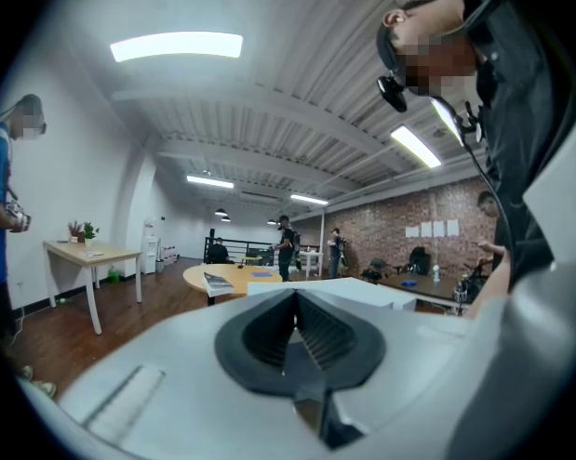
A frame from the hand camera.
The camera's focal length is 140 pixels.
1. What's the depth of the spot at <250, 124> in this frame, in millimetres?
1768 mm
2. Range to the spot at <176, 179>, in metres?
3.124 m
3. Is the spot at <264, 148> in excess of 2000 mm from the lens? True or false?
True
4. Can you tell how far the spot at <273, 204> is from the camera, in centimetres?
486.6 cm
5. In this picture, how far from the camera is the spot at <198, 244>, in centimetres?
437.3 cm
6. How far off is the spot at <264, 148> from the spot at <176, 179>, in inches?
108.8 in
